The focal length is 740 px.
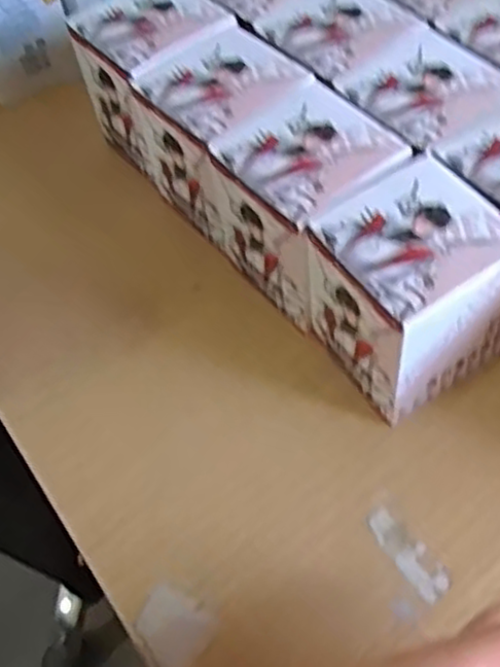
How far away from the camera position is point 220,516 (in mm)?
418

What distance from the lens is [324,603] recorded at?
387 millimetres

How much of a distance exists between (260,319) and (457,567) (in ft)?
0.617

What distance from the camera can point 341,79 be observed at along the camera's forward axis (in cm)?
44.2

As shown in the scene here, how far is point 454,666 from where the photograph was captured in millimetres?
264

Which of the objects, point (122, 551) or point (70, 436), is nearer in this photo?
point (122, 551)

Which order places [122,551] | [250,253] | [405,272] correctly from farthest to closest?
[250,253] → [122,551] → [405,272]

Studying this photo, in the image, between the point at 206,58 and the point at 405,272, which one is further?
the point at 206,58

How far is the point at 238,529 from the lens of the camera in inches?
16.26

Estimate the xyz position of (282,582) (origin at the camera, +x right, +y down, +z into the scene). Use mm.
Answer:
(17, 129, 396)

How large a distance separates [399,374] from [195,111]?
0.196m

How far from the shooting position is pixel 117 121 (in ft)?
1.758

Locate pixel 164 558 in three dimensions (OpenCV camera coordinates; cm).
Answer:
(-4.5, 12.0, 41.1)

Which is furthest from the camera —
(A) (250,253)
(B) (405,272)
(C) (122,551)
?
(A) (250,253)

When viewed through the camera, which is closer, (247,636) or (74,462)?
(247,636)

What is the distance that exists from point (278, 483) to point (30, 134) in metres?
0.429

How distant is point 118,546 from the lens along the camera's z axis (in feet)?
1.367

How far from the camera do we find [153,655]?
1.280 feet

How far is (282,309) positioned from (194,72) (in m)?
0.158

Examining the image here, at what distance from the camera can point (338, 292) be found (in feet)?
1.289

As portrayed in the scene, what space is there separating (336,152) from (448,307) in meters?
0.110

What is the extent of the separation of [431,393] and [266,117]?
186mm

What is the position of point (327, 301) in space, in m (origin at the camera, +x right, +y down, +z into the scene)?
(0.043, -0.018, 0.411)
